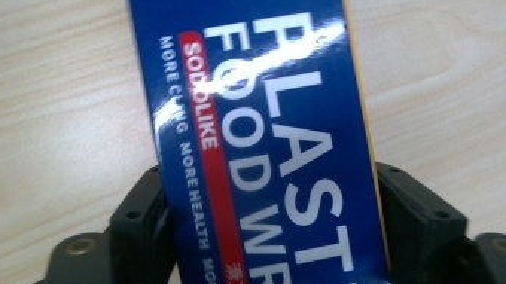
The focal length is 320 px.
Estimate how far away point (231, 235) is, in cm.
7.9
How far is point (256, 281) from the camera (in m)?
0.079
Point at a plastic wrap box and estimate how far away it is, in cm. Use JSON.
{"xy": [267, 170], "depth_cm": 7.8}
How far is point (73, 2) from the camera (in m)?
0.122
